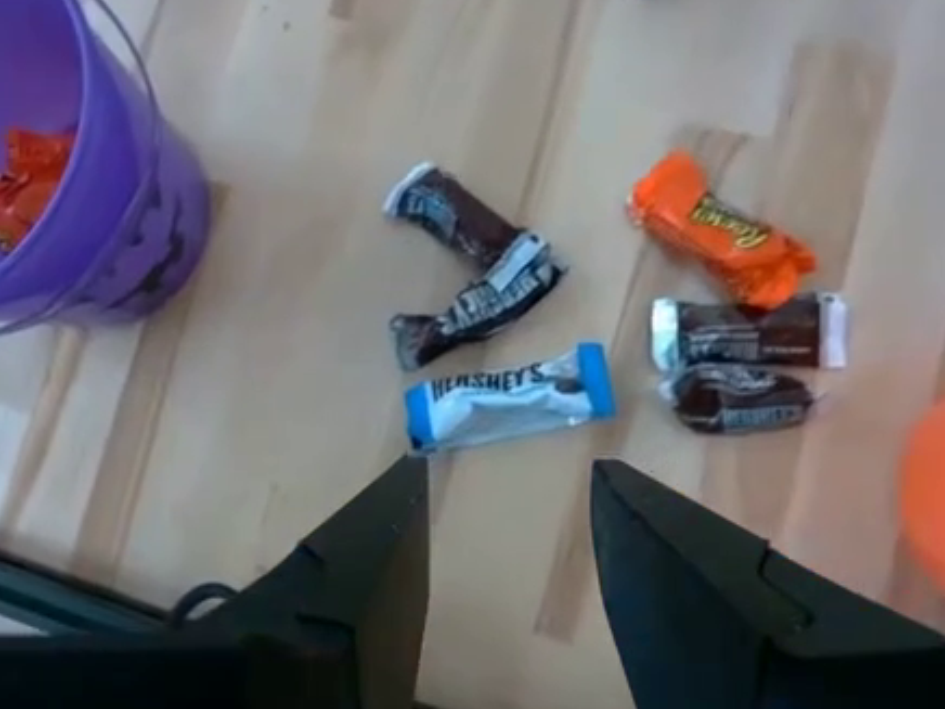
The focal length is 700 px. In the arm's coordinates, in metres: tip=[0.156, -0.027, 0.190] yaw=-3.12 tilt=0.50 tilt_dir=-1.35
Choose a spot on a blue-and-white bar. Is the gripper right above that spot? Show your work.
Blue-and-white bar: pixel (506, 400)
Where the gripper would land: (524, 472)
Error right in the image ≈ -0.007 m
Error up in the image ≈ 0.030 m
Image right, in the arm's axes = (cos(yaw), sin(yaw)) = (cos(-3.12), sin(-3.12)) = (-1.000, -0.022)
Image up, in the arm's axes = (-sin(yaw), cos(yaw)) = (0.022, -1.000)
Move = error right · image right + error up · image up = -0.007 · (-1.000, -0.022) + 0.030 · (0.022, -1.000) = (0.008, -0.030) m
Goal = tip + move = (0.156, -0.027) + (0.008, -0.030) = (0.164, -0.057) m
Length of the move = √(0.008² + (-0.030)²) = 0.031 m
Lined up (within 0.02 m)? 0.031 ≥ 0.02, so no
